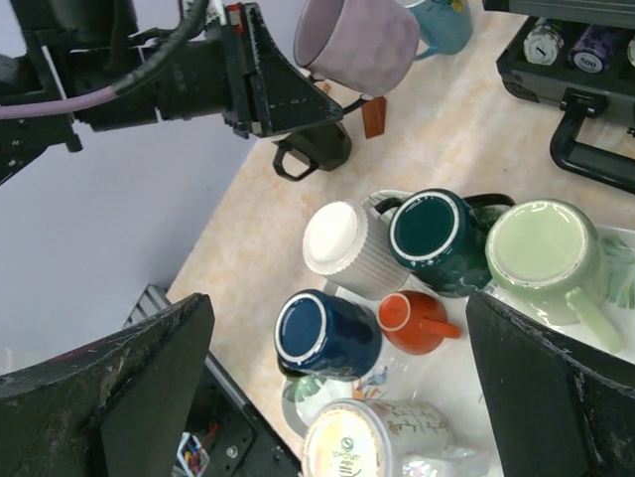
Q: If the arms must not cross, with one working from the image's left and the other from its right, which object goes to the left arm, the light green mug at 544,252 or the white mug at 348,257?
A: the white mug
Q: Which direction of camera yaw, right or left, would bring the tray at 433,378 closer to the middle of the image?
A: right
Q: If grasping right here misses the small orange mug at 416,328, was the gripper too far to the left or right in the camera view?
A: left
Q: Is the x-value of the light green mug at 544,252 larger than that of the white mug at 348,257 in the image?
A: yes
